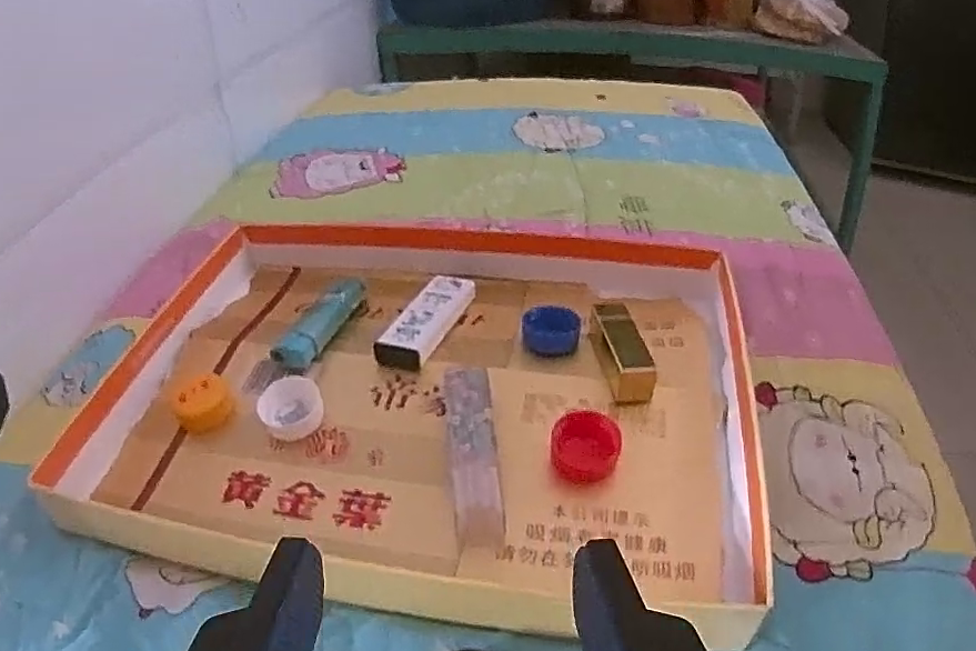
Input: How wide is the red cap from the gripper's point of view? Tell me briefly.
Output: The estimated width of the red cap is 3.1 centimetres.
